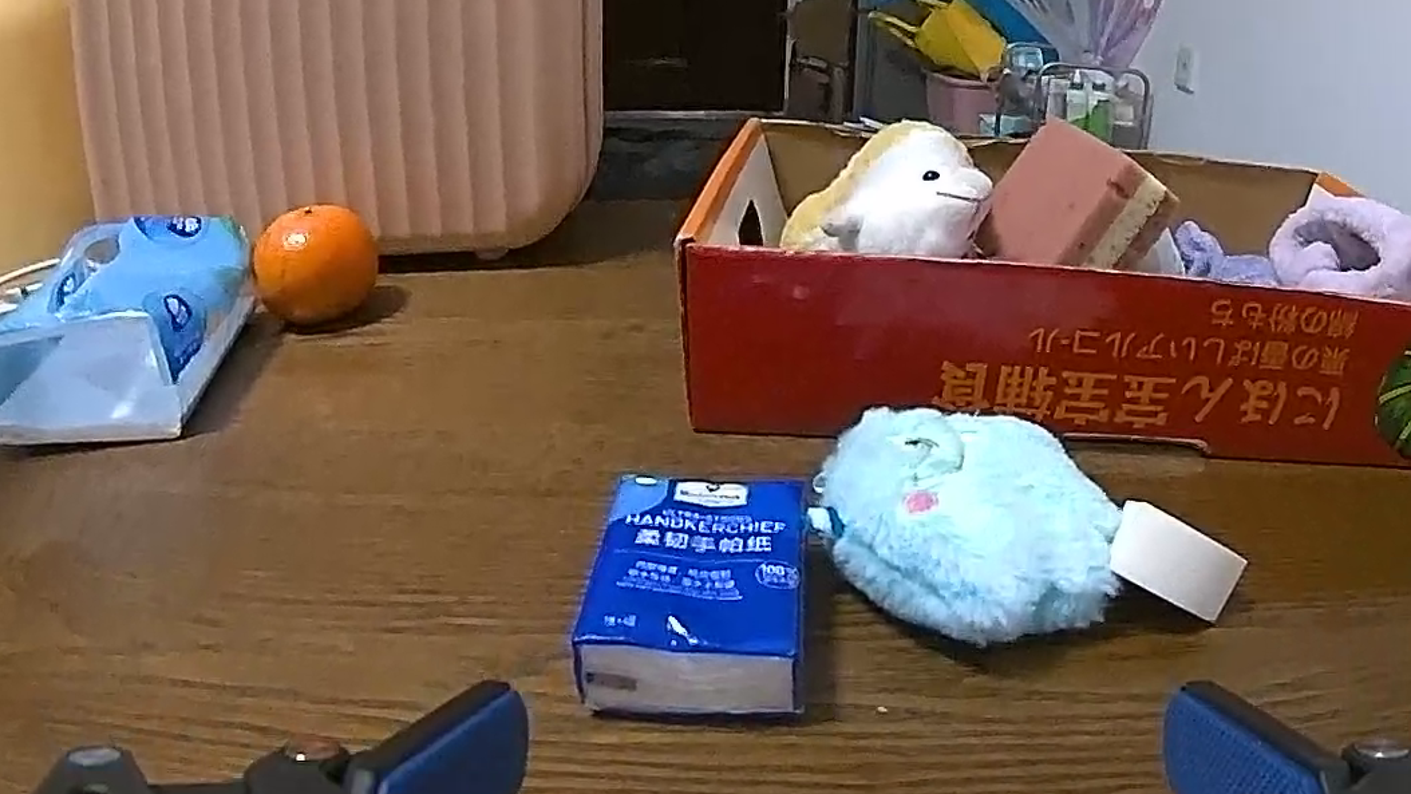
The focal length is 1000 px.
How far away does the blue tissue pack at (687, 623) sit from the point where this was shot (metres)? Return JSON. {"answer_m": 0.226}
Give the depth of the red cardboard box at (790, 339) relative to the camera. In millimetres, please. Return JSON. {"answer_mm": 337}
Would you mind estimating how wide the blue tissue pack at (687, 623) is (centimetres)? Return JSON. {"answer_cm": 5.2}
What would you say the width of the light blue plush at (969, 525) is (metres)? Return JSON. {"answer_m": 0.081}
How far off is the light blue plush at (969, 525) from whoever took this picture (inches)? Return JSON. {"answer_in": 9.9}
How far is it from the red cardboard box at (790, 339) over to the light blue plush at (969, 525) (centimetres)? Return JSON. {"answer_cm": 11.3}
